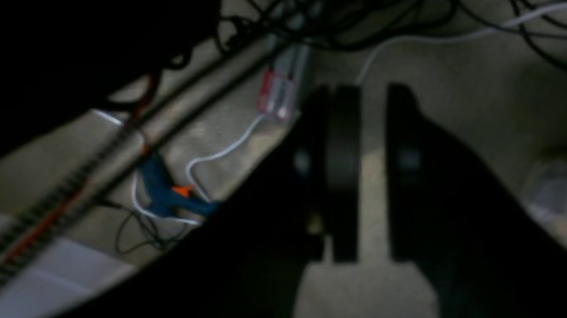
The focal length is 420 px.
Could you estimate how far the point at (x=383, y=34) is from the camera?
1. 50.3 cm
2. 25.3 cm
3. 100.0 cm

1. 50.3 cm

The point at (x=413, y=69) is how far from the camera?
1. 89.1 cm
2. 51.2 cm

2. 51.2 cm

What's the camera's distance to the point at (x=354, y=37)?
1. 104.9 cm
2. 51.6 cm

2. 51.6 cm

Is the gap between the camera and the point at (x=566, y=51) smaller than 20 cm?
1. Yes
2. No

2. No

What's the camera's distance to the point at (x=551, y=213)?
1. 80.8 cm
2. 48.7 cm

2. 48.7 cm

Checking: how far is the point at (x=413, y=69) from the point at (x=518, y=53)?
1. 5.2 cm
2. 8.2 cm
3. 12.9 cm

3. 12.9 cm

In this photo, does the point at (x=518, y=53) lie less than 90 cm from the point the shot was taken from?
1. No
2. Yes

2. Yes

how about the point at (x=468, y=34), is it farther than 70 cm from the camera
1. No
2. Yes

1. No

